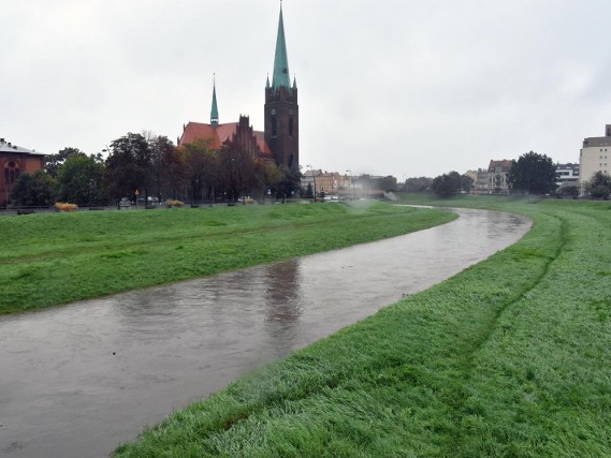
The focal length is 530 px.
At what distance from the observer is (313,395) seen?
6.99 m

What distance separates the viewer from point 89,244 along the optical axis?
2459 centimetres

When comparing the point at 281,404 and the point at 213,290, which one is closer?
the point at 281,404

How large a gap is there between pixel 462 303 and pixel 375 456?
7.39 m

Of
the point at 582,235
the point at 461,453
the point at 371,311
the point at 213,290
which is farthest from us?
the point at 582,235

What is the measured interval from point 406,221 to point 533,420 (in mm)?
41722

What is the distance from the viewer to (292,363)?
8.20m

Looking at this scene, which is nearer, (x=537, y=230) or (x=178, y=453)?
(x=178, y=453)

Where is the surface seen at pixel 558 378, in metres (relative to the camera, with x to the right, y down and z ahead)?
(3.48, 2.05, 7.25)

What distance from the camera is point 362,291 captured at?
1579cm

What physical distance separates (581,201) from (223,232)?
209 ft

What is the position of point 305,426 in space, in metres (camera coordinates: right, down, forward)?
(0.00, 2.25, 6.02)

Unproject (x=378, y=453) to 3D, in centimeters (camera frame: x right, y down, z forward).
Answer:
(75, 230, 542)

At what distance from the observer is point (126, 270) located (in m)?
17.7

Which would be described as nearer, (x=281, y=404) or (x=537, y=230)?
(x=281, y=404)

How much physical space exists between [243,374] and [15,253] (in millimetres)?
16602

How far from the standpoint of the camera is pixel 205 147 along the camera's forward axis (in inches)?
2579

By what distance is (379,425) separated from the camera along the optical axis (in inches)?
237

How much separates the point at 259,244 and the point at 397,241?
10.3m

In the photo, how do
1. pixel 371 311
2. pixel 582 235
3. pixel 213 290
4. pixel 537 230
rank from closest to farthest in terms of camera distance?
pixel 371 311
pixel 213 290
pixel 582 235
pixel 537 230

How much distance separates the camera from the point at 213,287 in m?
16.6

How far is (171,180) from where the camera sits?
55.0m

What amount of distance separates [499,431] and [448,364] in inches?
85.1
